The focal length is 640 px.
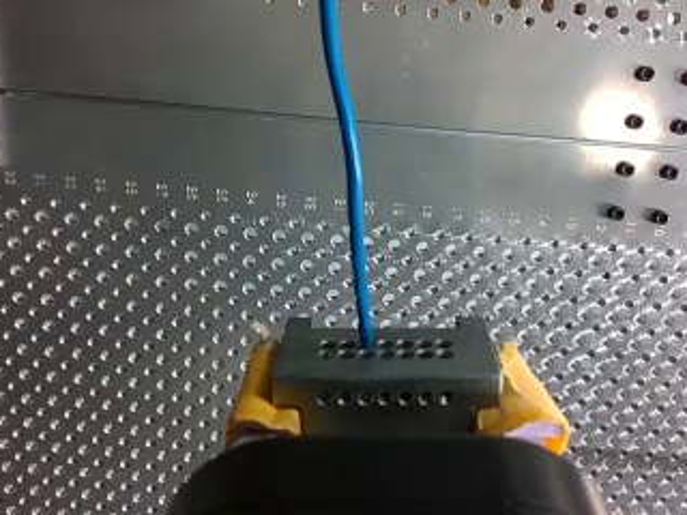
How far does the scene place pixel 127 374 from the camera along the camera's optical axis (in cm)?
48.1

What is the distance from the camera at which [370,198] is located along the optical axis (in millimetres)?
438

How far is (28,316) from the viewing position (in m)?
0.472

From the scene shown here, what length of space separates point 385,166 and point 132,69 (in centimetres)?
17.2

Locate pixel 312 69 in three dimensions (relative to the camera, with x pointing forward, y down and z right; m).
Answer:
(0.416, -0.119, -0.020)

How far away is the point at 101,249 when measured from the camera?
0.457m

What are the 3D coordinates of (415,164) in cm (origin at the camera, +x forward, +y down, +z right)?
(43.0, -6.2, 4.8)

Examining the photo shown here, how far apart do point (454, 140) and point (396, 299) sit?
0.384ft

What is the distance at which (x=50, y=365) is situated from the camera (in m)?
0.482

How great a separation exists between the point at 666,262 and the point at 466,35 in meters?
0.208

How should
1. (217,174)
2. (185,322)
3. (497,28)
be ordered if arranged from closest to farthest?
1. (497,28)
2. (217,174)
3. (185,322)

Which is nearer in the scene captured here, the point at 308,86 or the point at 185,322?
the point at 308,86

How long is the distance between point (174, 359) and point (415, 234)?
0.197 metres

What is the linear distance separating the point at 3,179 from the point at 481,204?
0.320 meters

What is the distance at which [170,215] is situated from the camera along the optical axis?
1.467ft

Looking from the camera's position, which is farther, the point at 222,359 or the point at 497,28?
the point at 222,359

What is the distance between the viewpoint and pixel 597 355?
0.463 metres

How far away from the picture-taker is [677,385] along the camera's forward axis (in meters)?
0.467

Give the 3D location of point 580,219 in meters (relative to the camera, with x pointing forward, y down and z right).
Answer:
(0.436, -0.026, 0.162)

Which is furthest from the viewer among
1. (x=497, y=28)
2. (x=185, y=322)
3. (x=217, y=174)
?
(x=185, y=322)

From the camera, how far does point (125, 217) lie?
44.9 cm

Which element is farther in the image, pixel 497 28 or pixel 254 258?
pixel 254 258

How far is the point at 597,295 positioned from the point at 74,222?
366 millimetres
